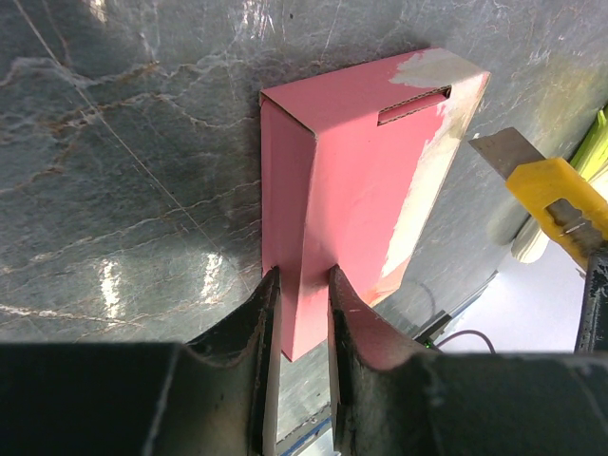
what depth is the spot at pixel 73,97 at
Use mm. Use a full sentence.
The distance between the lens and the spot at pixel 73,97 is 74 millimetres.
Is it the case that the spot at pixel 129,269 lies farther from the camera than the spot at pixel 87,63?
Yes
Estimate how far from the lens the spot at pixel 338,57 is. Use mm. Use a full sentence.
Relative to the camera, the spot at pixel 338,57 sits at a depth of 114 millimetres.
